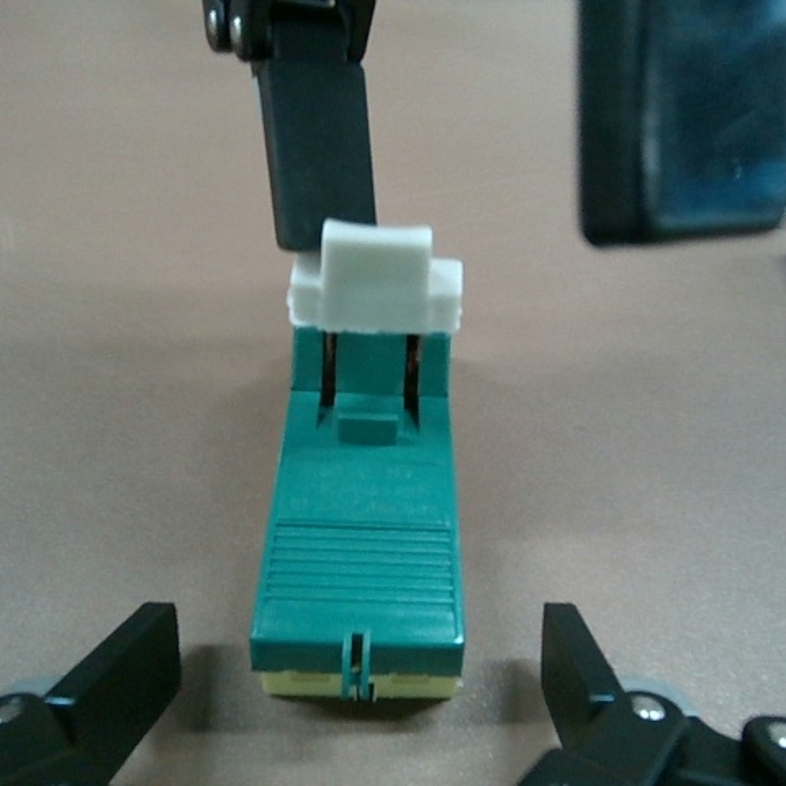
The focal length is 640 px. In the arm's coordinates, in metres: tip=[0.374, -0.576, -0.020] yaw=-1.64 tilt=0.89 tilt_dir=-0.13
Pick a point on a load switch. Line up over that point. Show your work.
Load switch: pixel (364, 557)
Where the gripper would land: (359, 640)
Error right in the image ≈ 0.001 m
Error up in the image ≈ 0.000 m
Image right, in the arm's axes = (cos(yaw), sin(yaw)) = (cos(-1.64), sin(-1.64)) = (-0.069, -0.998)
Image up, in the arm's axes = (-sin(yaw), cos(yaw)) = (0.998, -0.069)
Move = error right · image right + error up · image up = 0.001 · (-0.069, -0.998) + 0.000 · (0.998, -0.069) = (0.000, -0.001) m
Goal = tip + move = (0.374, -0.576) + (0.000, -0.001) = (0.374, -0.577) m
Distance to move = √(0.000² + (-0.001)²) = 0.001 m
Already lined up (within 0.02 m)? 0.001 < 0.02, so yes
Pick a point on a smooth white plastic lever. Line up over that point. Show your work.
Smooth white plastic lever: pixel (374, 277)
Where the gripper would land: (359, 640)
Error right in the image ≈ 0.001 m
Error up in the image ≈ 0.058 m
Image right, in the arm's axes = (cos(yaw), sin(yaw)) = (cos(-1.64), sin(-1.64)) = (-0.069, -0.998)
Image up, in the arm's axes = (-sin(yaw), cos(yaw)) = (0.998, -0.069)
Move = error right · image right + error up · image up = 0.001 · (-0.069, -0.998) + 0.058 · (0.998, -0.069) = (0.058, -0.005) m
Goal = tip + move = (0.374, -0.576) + (0.058, -0.005) = (0.432, -0.581) m
Distance to move = √(0.058² + (-0.005)²) = 0.058 m
Already lined up (within 0.02 m)? 0.058 ≥ 0.02, so no
